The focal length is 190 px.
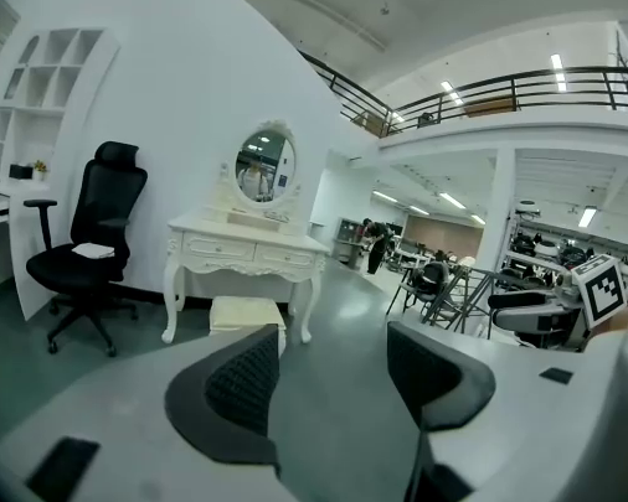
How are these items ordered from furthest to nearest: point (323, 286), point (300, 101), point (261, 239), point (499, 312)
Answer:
1. point (323, 286)
2. point (300, 101)
3. point (261, 239)
4. point (499, 312)

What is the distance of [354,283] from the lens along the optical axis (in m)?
3.264

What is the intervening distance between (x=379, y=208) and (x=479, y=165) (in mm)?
3201

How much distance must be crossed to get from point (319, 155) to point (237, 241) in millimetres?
983

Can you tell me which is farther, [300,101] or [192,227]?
[300,101]

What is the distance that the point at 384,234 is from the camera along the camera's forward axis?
4261 millimetres

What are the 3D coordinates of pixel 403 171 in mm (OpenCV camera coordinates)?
(2015, -1788, 3701)

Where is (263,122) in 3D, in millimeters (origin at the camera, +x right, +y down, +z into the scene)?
(-388, -933, 1180)

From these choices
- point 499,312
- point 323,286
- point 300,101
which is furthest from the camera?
point 323,286

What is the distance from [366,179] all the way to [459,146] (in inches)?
114.50

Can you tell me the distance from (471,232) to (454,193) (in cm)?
173.3

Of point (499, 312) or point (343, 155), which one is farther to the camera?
point (343, 155)

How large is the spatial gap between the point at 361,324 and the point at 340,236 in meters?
3.141

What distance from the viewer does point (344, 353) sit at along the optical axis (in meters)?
1.355

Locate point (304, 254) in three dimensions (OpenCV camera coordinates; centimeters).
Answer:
(-5.9, 2.4, 119.4)

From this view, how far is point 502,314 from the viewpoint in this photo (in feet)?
0.559

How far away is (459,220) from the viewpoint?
16.352 feet

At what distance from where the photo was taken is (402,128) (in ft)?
10.625

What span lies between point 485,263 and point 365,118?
331.5 cm

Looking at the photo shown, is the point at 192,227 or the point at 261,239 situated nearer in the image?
the point at 192,227

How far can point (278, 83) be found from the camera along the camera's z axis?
3.701 ft

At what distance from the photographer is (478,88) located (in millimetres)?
1762

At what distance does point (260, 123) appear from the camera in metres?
1.178
